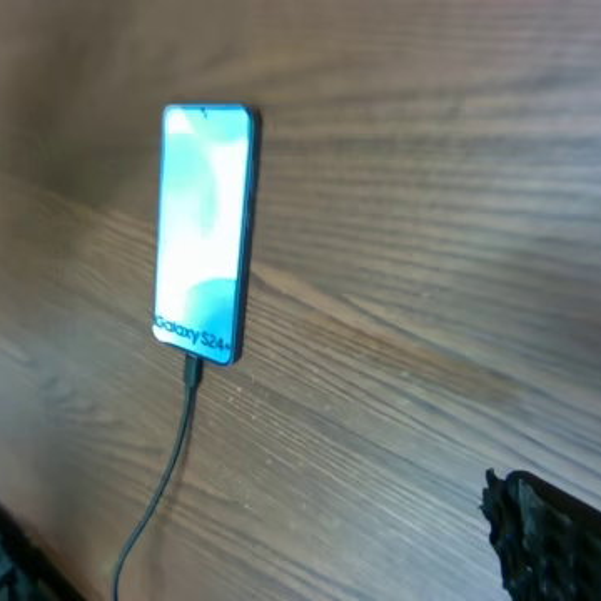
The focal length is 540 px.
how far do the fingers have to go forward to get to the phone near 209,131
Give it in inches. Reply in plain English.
Depth-wise, along the approach, the phone near 209,131 lies in front of the fingers by 10.5in.
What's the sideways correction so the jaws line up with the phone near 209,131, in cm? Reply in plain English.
The arm's lateral step to align the jaws with the phone near 209,131 is 2.5cm to the left.
